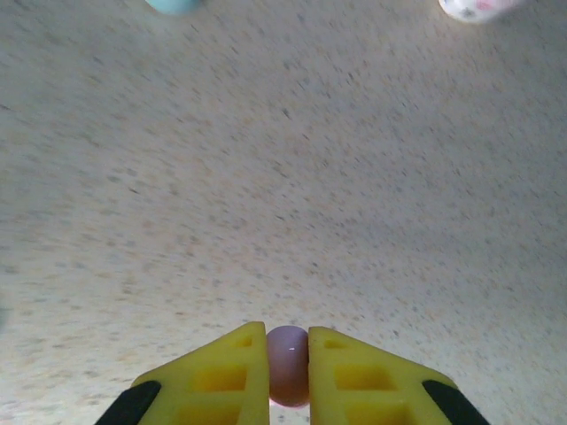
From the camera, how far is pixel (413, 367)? 6.7 centimetres
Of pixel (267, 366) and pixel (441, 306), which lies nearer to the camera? Pixel (267, 366)
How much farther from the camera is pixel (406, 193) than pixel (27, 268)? 8.3 centimetres
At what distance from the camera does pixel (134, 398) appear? 5.8 centimetres
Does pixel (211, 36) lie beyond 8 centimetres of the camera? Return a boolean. True
